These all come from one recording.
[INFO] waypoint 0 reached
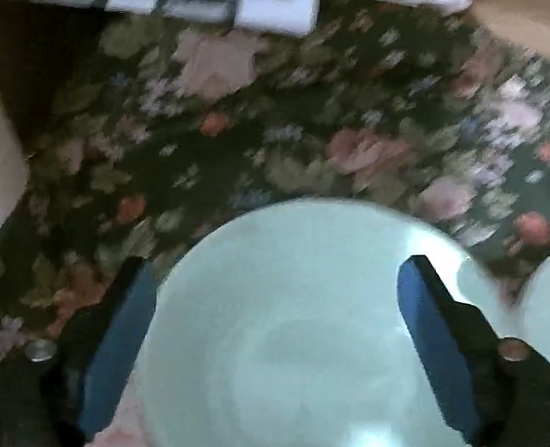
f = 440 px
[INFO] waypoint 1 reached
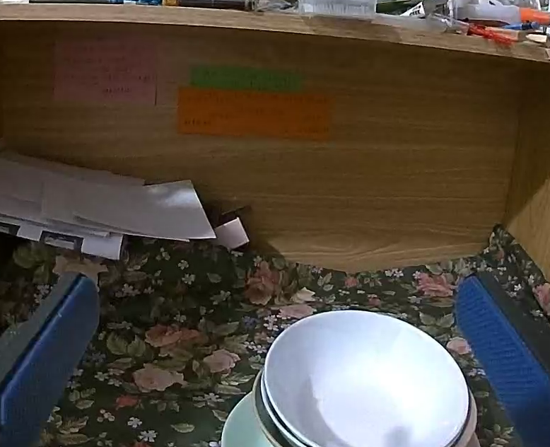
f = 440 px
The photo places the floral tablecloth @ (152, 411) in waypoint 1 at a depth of 0.350 m.
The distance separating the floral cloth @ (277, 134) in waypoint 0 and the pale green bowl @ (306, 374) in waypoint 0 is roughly 0.177 m.
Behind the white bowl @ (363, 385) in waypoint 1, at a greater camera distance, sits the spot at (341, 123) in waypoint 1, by 0.254 m.
